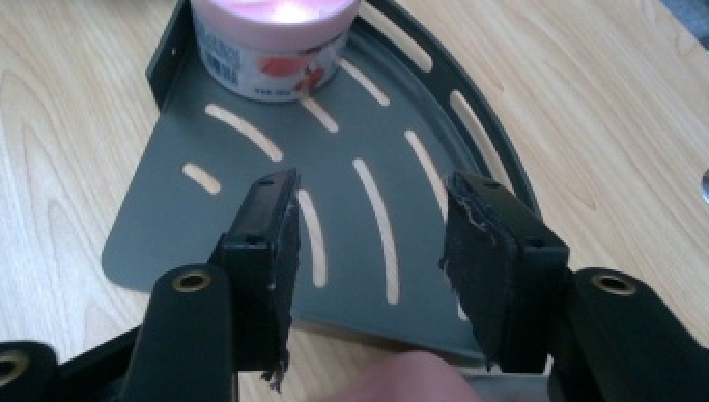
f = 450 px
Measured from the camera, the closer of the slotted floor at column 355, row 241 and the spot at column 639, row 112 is the slotted floor at column 355, row 241.
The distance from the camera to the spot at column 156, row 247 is 9 in.
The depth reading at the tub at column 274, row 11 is 8 in.
